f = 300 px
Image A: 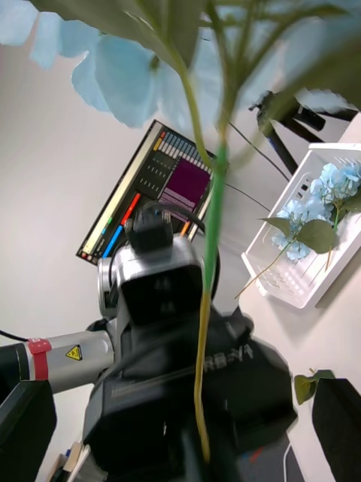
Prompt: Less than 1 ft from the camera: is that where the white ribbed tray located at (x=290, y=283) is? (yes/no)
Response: no

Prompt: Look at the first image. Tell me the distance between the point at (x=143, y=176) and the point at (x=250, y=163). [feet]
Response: approx 2.7 ft

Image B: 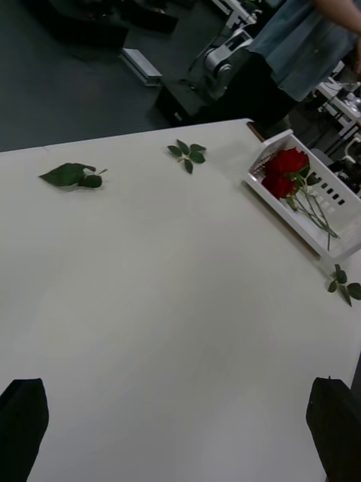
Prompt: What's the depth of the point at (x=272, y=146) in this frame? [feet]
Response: Looks like 2.8 ft.

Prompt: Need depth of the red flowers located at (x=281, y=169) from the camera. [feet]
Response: Depth: 2.7 ft.

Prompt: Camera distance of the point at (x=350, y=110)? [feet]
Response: About 8.1 ft.

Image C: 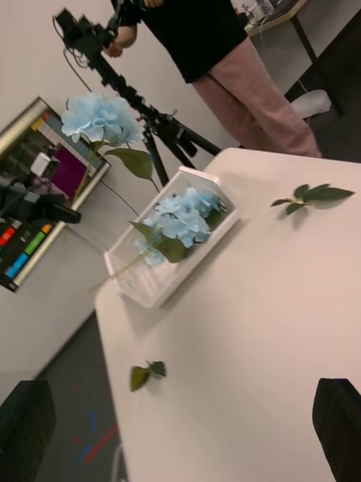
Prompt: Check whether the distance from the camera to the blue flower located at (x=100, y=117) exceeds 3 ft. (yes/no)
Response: no

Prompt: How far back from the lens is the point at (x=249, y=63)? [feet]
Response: The point at (x=249, y=63) sits about 4.0 ft away.

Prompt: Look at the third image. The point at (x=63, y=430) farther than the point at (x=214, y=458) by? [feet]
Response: It's 5.1 ft deeper.

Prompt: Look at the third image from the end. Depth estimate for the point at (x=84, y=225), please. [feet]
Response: That's 7.9 ft.

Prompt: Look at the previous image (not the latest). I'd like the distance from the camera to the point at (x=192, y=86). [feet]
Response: Roughly 8.5 ft.

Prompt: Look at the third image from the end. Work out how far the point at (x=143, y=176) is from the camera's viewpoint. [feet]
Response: That's 7.0 ft.

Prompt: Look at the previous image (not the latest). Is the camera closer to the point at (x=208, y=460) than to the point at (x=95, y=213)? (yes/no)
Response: yes

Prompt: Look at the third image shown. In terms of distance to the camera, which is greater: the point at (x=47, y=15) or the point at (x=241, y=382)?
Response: My answer is the point at (x=47, y=15).

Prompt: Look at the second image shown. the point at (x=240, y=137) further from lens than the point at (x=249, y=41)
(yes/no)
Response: no

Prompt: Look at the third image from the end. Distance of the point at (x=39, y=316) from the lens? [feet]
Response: It's roughly 8.4 ft from the lens.

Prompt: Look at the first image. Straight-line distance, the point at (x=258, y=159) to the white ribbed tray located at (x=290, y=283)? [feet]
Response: Estimated: 5.6 ft.

